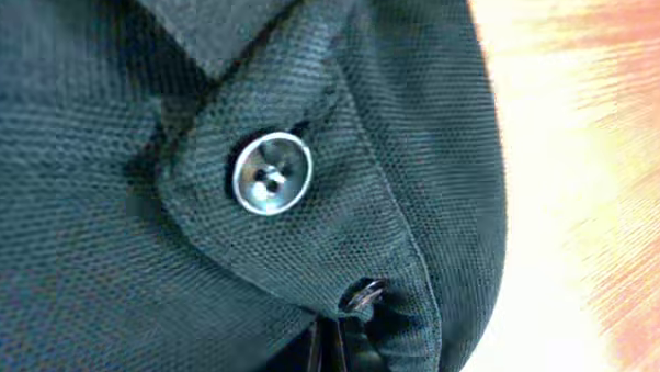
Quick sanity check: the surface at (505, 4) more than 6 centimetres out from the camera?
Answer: Yes.
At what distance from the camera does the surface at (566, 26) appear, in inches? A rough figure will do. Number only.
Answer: 6
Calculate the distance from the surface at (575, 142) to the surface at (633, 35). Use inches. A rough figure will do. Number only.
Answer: 3
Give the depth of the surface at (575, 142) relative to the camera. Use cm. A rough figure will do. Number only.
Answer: 17
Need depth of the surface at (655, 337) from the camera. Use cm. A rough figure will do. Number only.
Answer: 26
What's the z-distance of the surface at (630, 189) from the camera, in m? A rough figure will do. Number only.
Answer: 0.21
